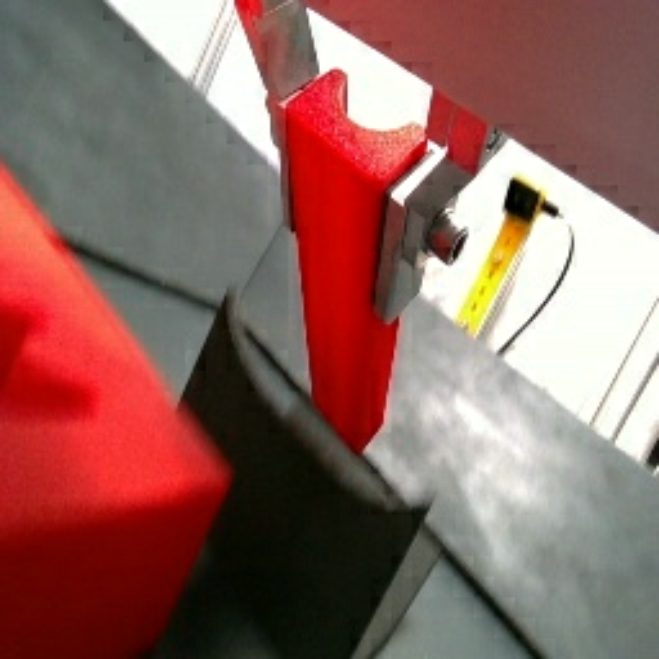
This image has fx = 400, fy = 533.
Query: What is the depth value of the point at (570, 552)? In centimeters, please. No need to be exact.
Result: 34
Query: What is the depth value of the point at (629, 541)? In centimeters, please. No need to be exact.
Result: 35
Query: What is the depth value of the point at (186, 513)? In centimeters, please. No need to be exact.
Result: 11
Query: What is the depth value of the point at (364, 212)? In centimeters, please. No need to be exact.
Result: 11
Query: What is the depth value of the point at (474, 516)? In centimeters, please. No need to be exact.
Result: 36
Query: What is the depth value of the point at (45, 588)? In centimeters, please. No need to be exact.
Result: 8
